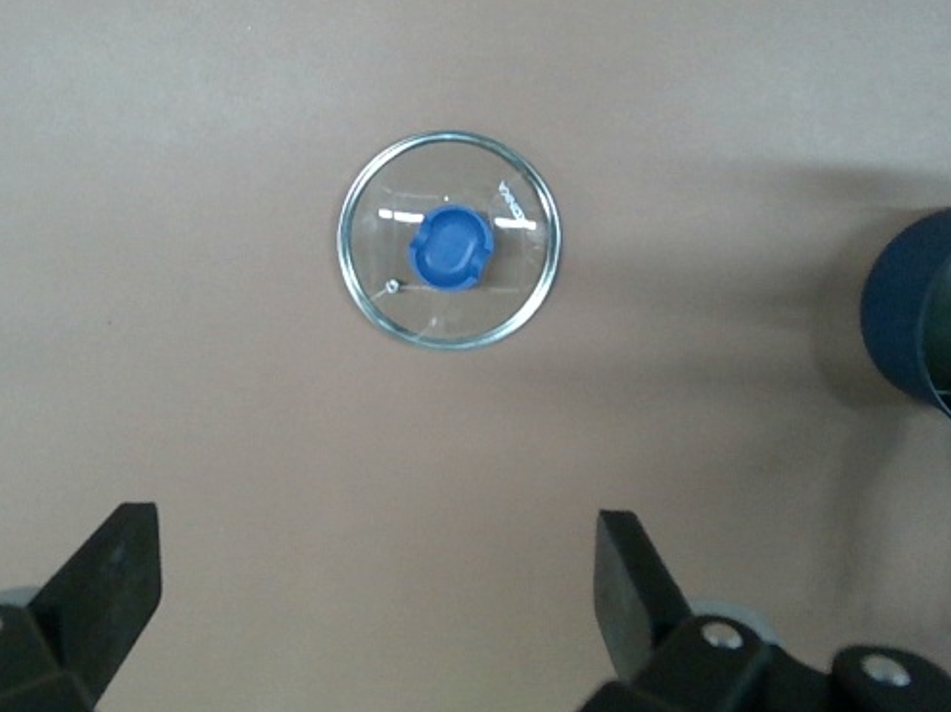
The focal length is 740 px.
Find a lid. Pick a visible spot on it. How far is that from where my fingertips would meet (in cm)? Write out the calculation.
Where the fingertips would meet: pixel (378, 552), depth ≈ 16.4 cm
Lid: pixel (450, 221), depth ≈ 52.9 cm
Ahead = object depth − fingertip depth = 52.9 − 16.4 = 36.5 cm
Right of the fingertips ≈ 2.8 cm
Down from the fingertips ≈ -9.9 cm
Total distance = √(ahead² + right² + down²) = √(36.5² + 2.8² + (-9.9)²) = 37.9 cm
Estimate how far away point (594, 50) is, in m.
0.564
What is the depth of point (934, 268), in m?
0.509
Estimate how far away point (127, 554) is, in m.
0.134
